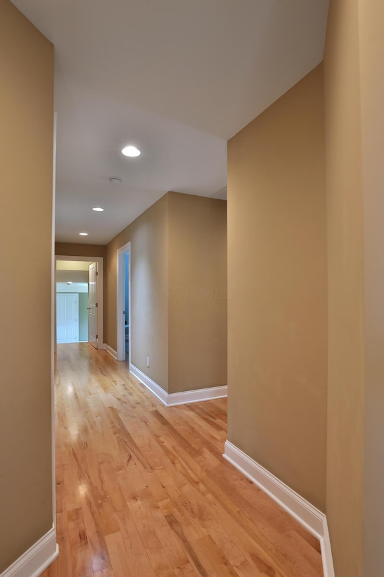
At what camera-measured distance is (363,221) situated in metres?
0.78

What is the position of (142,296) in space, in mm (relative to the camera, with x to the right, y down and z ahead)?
(-729, 119, 4361)

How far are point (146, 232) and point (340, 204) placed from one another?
11.2 ft

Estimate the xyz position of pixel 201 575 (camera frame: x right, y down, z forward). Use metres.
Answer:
(0.04, 1.28, 1.30)

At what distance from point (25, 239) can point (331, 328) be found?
144 centimetres

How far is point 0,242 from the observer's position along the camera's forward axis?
3.92 ft

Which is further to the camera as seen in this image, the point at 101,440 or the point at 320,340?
the point at 101,440

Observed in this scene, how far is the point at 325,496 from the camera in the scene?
58.2 inches

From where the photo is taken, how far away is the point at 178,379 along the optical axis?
3470 millimetres

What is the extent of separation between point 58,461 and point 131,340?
2.64 meters

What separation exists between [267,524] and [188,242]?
9.01 feet

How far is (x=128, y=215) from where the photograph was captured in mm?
4609

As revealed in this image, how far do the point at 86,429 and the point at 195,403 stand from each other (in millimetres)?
1267

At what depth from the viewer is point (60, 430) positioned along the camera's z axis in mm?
2806

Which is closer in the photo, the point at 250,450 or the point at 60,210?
the point at 250,450

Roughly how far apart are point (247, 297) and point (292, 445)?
3.13 ft

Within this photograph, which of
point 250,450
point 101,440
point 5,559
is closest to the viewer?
point 5,559

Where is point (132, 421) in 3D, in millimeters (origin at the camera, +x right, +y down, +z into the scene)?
(-611, 1363, 3023)

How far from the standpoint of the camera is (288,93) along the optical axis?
5.82ft

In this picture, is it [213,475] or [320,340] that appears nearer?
[320,340]

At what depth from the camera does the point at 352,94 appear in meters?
0.87

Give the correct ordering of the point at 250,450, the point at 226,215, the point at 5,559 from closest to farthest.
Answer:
the point at 5,559, the point at 250,450, the point at 226,215

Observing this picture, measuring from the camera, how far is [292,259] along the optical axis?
67.7 inches
